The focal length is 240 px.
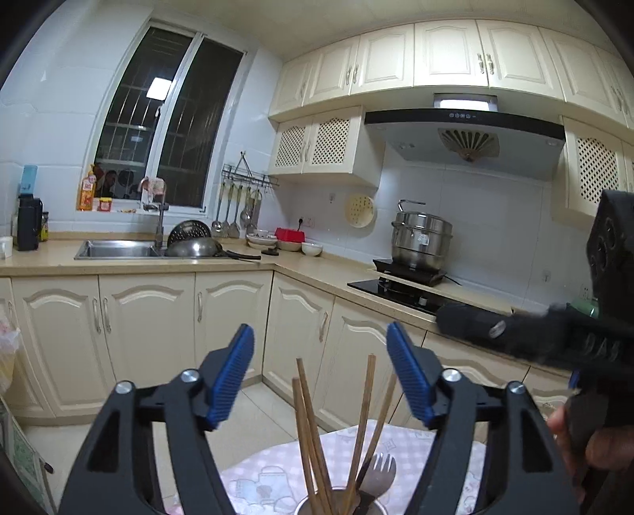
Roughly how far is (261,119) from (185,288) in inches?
52.86

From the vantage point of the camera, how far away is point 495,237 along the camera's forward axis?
3.414 feet

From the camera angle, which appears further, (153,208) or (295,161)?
(295,161)

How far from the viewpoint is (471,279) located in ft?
3.732

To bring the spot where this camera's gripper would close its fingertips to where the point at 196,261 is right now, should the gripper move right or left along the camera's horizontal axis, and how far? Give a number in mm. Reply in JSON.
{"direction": "left", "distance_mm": 531}

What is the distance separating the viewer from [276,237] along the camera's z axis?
174.4 cm

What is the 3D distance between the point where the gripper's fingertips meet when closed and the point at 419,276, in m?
0.885

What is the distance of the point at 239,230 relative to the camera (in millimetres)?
1666

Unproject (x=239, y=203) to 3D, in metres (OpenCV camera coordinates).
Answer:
(-0.559, -0.434, 1.619)

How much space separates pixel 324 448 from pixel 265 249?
138.1 cm

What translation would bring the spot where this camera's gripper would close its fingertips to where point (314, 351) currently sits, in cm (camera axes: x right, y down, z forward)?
(-2.1, 36.8, 95.9)

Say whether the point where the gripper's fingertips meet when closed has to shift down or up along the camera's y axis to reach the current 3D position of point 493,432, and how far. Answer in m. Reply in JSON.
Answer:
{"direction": "down", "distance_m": 0.026}

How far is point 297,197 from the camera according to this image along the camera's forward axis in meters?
1.945

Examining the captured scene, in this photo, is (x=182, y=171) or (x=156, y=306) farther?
(x=182, y=171)

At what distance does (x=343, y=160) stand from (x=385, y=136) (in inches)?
11.06

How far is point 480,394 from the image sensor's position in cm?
6.4

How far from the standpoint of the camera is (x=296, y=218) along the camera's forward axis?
6.398 ft

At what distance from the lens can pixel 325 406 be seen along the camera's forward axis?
1.059 m

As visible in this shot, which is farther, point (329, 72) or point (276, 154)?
point (276, 154)

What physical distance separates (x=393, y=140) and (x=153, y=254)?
135.1cm

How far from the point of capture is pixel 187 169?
1.351m

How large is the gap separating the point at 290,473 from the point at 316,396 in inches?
36.71

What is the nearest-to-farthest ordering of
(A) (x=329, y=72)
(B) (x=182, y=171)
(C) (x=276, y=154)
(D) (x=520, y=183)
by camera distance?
1. (D) (x=520, y=183)
2. (A) (x=329, y=72)
3. (B) (x=182, y=171)
4. (C) (x=276, y=154)

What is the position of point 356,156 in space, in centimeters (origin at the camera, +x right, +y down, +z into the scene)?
(20.3, -59.3, 123.4)

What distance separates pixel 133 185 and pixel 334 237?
140.8cm

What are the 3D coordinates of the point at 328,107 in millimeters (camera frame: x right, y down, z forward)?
(58, -976, 1282)

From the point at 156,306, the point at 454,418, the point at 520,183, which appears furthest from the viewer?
the point at 520,183
